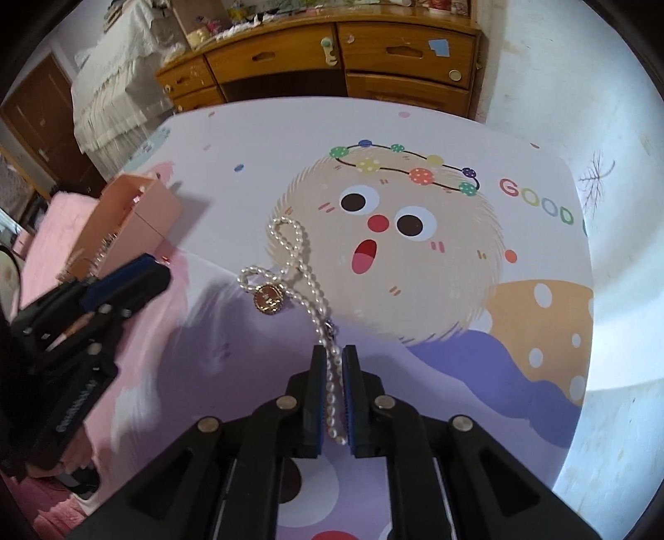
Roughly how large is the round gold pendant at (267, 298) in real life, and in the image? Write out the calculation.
Actual size ≈ 1.9 cm
Endpoints: (263, 313), (272, 285)
Size in pixels = √((272 - 263)² + (313 - 285)²) = 29 px
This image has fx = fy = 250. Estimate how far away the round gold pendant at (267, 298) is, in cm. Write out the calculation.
Distance from the camera = focal length × actual size / size in pixels = 250 × 1.9 / 29 = 16.4 cm
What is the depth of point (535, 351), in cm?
11.9
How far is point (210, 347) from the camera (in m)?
0.15
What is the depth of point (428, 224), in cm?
16.4
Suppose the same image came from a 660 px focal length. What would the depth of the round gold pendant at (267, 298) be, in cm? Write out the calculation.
Distance from the camera = focal length × actual size / size in pixels = 660 × 1.9 / 29 = 43.2 cm
